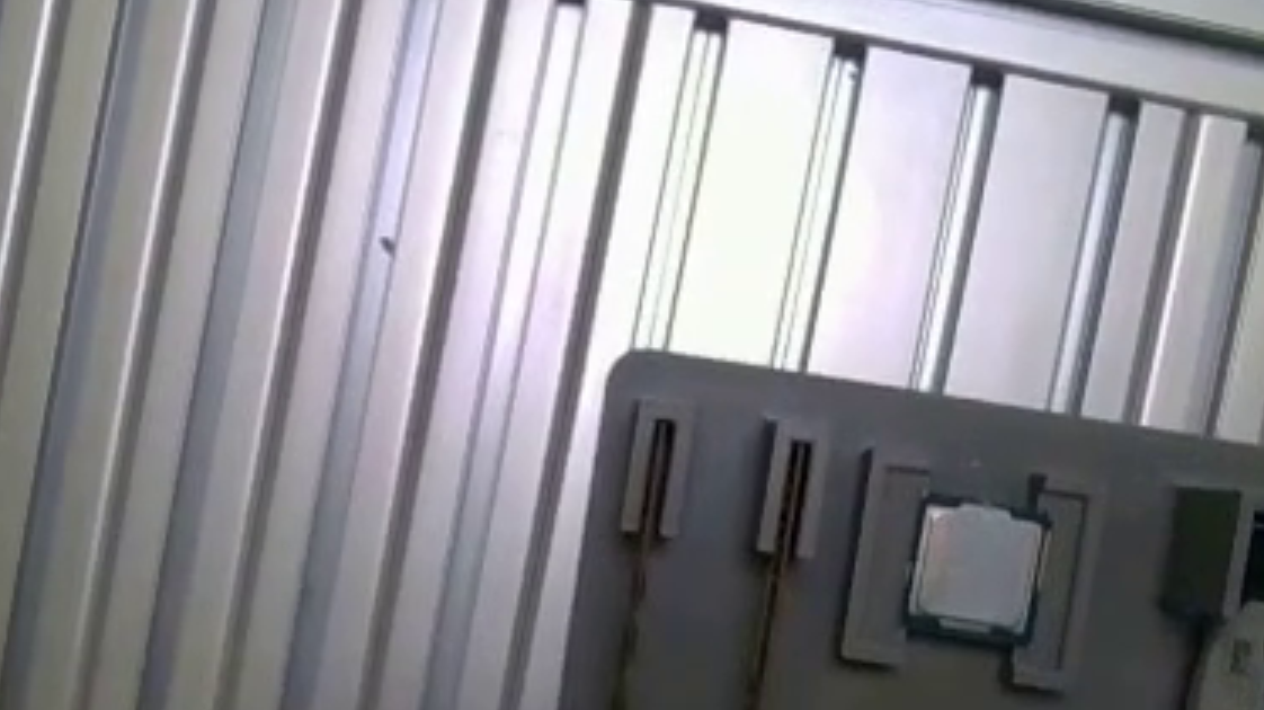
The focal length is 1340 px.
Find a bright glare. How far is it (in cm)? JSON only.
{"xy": [738, 170], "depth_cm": 37.2}
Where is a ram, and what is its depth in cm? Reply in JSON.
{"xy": [751, 694], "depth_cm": 36.4}
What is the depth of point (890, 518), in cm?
36.0
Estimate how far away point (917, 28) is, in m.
0.370
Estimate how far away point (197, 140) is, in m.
0.370
